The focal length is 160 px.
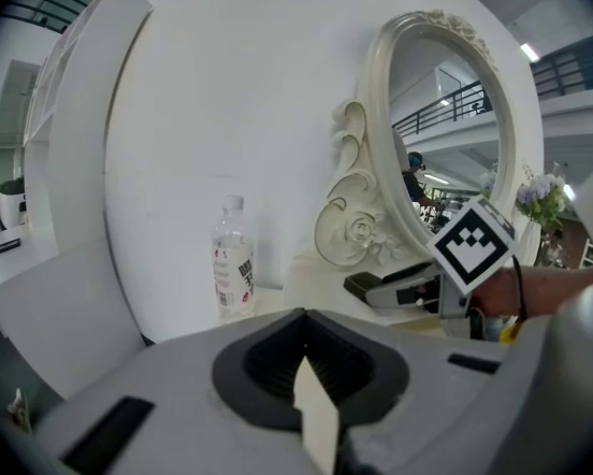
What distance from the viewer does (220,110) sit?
299mm

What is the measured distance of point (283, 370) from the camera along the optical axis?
81 millimetres

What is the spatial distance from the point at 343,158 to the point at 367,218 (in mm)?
118

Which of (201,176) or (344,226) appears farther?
(201,176)

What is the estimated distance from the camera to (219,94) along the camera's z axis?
0.280m

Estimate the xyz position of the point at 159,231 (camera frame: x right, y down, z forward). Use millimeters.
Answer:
(-436, -14, 434)

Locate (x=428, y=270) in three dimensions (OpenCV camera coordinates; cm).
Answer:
(16.9, 4.4, 17.1)

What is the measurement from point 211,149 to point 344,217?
349 millimetres

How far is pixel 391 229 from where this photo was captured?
0.958 feet

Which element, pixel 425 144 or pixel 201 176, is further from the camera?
pixel 425 144

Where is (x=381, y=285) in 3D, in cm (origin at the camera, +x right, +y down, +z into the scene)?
(12.8, 7.3, 22.1)

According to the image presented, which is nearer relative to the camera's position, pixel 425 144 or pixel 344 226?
pixel 344 226

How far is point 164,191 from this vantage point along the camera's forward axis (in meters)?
0.387

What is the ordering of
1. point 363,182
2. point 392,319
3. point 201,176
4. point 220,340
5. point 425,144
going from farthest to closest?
point 425,144, point 201,176, point 363,182, point 392,319, point 220,340

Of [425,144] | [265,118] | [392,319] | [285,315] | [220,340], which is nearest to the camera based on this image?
[220,340]

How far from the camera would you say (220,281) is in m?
0.227

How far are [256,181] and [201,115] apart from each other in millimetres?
221

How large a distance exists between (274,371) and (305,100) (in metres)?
0.407

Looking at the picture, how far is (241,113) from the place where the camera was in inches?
11.86

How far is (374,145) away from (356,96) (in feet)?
0.360

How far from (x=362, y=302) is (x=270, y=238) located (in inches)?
10.11

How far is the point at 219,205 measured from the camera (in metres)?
0.391

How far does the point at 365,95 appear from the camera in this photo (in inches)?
8.33
